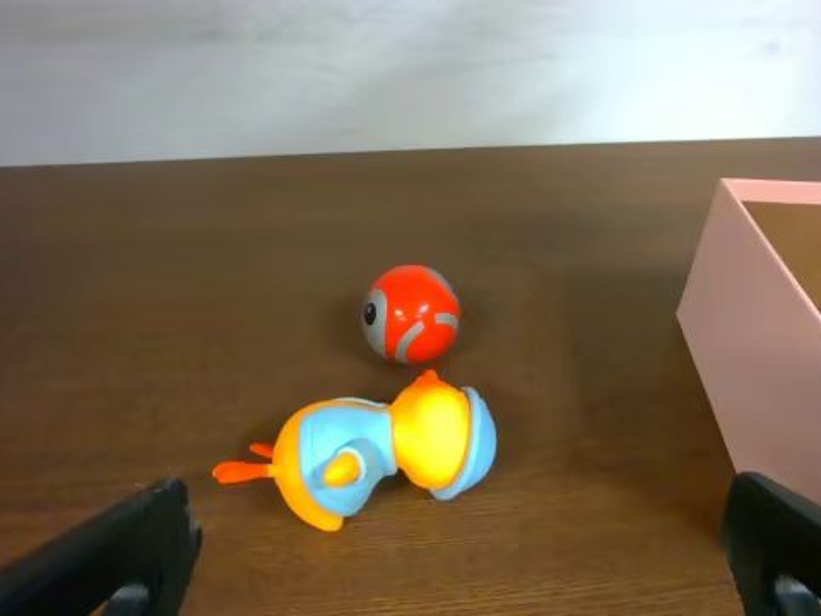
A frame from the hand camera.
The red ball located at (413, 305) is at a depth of 311 mm.
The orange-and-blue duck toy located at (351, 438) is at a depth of 237 mm.
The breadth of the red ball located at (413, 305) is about 55 mm.
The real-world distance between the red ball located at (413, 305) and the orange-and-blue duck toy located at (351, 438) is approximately 95 mm.
